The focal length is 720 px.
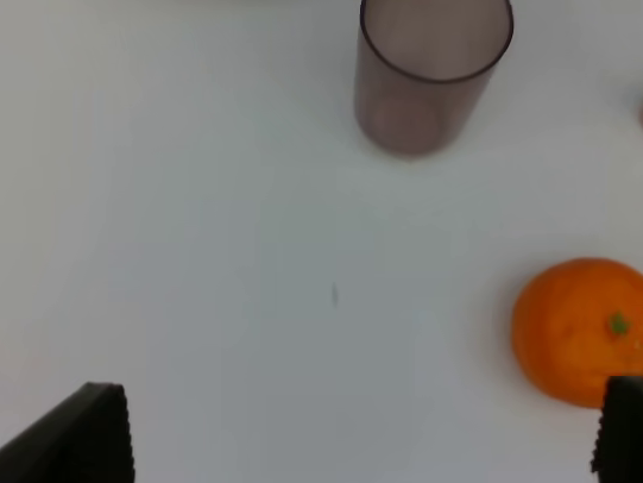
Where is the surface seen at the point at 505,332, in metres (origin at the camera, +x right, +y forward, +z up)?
(0.095, 0.373, -0.047)

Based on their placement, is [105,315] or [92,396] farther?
[105,315]

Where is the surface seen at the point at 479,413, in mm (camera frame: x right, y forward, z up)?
(77, 357, -84)

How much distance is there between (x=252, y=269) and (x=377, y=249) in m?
0.07

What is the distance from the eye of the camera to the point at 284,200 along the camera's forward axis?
399 millimetres

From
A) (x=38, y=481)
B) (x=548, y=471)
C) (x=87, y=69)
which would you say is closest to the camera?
(x=38, y=481)

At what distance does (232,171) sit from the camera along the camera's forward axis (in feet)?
1.33

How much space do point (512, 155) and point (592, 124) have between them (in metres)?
0.05

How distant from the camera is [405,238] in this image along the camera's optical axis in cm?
39.1

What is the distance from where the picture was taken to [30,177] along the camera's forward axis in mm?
403

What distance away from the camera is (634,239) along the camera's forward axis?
392 mm

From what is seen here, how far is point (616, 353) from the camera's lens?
32.4 cm

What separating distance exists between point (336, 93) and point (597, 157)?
0.15 meters

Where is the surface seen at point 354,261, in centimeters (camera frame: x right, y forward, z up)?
(1.8, 38.6, -1.0)

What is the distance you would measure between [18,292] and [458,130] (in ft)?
0.80

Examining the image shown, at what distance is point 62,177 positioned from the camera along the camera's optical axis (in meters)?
0.40

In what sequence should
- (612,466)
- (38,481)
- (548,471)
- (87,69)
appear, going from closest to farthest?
1. (38,481)
2. (612,466)
3. (548,471)
4. (87,69)

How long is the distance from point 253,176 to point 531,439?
0.651 feet

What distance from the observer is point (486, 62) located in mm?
338

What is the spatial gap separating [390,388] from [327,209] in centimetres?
10.2

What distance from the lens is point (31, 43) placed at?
0.44m

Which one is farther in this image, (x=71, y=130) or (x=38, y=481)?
(x=71, y=130)
